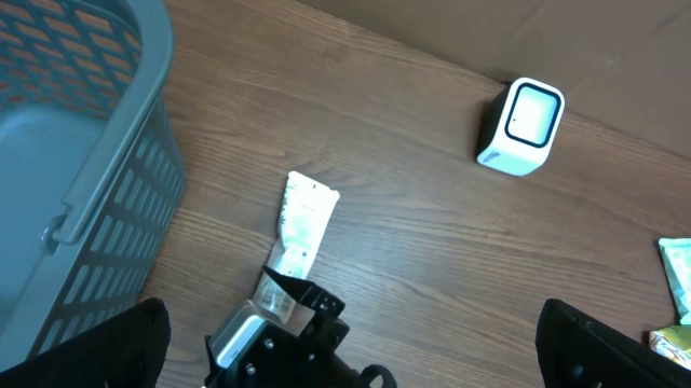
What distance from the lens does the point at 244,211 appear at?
47.2 cm

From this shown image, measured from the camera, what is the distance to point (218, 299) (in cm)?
44.0

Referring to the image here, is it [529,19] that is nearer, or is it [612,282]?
[529,19]

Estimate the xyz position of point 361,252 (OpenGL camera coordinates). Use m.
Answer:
(0.019, -0.079, -0.488)

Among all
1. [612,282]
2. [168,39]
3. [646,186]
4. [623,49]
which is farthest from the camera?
[646,186]

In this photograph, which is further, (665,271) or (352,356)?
(665,271)

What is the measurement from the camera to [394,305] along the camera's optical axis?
479 mm

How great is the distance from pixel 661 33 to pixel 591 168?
0.220 m

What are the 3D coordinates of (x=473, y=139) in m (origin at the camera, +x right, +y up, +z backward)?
(0.203, 0.091, -0.565)

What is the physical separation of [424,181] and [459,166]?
6.5 cm

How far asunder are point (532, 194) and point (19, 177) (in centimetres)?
71.1

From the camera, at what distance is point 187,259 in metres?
0.444

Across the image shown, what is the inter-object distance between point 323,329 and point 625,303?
0.530 metres

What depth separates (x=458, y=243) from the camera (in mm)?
518

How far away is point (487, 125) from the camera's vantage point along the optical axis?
550mm

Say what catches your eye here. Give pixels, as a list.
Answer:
- grey basket (75,162)

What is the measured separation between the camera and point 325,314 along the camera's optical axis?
30.1 centimetres

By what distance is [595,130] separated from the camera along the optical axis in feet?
2.027
